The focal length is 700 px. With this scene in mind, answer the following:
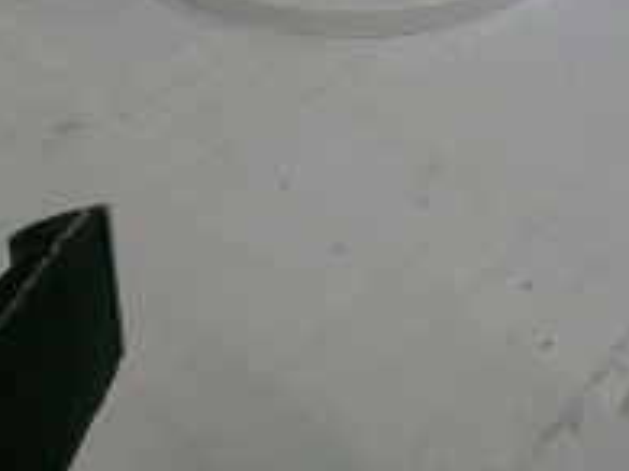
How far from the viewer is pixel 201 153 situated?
0.789ft

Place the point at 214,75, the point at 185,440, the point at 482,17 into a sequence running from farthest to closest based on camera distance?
the point at 482,17 > the point at 214,75 > the point at 185,440

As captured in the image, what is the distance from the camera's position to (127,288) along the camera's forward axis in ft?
0.671

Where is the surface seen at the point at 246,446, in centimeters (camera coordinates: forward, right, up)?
(17.3, -1.7, -5.2)

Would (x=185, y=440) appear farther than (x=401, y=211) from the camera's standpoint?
No

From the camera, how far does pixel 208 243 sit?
0.704ft

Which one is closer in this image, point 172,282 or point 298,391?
point 298,391

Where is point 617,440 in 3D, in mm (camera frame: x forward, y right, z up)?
(172, 74, -50)

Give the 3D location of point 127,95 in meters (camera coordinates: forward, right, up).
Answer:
(0.261, -0.070, 0.053)

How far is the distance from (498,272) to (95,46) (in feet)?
0.602

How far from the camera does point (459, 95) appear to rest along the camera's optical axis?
0.257 meters

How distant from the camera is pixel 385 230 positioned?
216mm

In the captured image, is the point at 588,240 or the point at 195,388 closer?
the point at 195,388

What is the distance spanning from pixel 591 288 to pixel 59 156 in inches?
6.96

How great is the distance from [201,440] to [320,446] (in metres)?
0.030

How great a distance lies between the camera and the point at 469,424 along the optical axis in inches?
6.92

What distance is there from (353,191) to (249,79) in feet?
0.231

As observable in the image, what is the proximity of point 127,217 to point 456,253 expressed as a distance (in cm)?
10.3

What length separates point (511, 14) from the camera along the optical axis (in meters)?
0.290

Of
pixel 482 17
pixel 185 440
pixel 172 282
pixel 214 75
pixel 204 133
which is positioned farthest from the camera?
pixel 482 17

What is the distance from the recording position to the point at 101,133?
0.248 m

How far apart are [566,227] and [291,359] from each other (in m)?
0.095

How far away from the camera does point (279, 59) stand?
27.4cm
